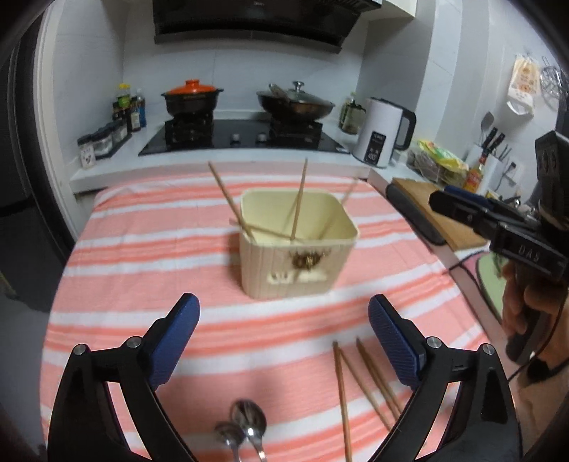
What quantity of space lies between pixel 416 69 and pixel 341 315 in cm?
95.9

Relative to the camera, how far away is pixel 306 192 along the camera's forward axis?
365 millimetres

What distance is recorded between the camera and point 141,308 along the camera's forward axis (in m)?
0.280

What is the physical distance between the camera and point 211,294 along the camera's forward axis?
1.072ft

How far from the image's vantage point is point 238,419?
182 mm

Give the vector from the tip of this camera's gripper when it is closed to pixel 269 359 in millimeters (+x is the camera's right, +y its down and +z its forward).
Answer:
(-17, 134, 135)

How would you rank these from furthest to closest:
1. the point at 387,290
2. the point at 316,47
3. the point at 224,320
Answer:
the point at 316,47 → the point at 387,290 → the point at 224,320

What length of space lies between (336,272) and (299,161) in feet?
1.349

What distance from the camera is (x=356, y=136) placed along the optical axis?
1023 mm

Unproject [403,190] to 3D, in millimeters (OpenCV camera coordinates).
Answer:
(357, -132, 571)

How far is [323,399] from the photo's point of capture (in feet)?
0.742

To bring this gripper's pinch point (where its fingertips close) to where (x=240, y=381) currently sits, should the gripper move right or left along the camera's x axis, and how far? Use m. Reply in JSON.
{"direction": "left", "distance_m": 0.054}

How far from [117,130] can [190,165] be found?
44.5 cm

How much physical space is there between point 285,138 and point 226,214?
463 mm

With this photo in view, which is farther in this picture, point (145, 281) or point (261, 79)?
point (261, 79)

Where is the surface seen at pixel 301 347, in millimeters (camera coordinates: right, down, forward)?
(27, 160, 284)

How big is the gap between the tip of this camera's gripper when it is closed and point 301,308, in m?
0.221

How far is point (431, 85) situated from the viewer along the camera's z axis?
580mm

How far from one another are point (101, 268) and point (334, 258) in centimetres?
42.3

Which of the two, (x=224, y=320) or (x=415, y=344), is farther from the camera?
(x=224, y=320)

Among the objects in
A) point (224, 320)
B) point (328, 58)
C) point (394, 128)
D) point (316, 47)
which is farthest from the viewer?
point (328, 58)

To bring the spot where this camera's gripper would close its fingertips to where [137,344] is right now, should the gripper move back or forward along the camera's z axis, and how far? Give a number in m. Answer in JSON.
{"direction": "back", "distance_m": 0.064}

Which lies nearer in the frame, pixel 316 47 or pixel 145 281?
pixel 145 281

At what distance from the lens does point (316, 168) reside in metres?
0.657

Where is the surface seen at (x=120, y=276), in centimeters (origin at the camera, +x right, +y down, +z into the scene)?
(-29.1, 7.5, 31.2)

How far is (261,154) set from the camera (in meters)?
0.632

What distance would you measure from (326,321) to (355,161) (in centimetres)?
58.2
